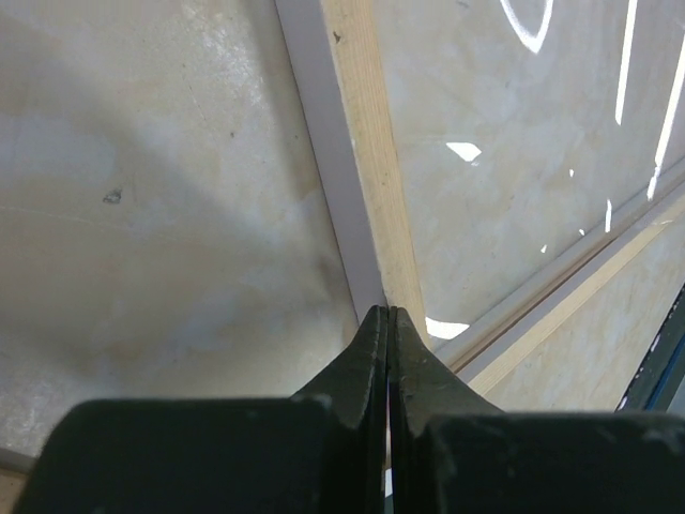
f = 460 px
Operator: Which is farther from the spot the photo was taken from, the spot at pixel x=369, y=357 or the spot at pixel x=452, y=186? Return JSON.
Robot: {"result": "spot at pixel x=452, y=186"}
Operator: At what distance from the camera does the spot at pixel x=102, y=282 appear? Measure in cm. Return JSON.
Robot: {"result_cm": 11.8}
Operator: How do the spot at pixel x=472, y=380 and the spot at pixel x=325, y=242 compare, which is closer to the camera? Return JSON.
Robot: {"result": "spot at pixel x=325, y=242"}
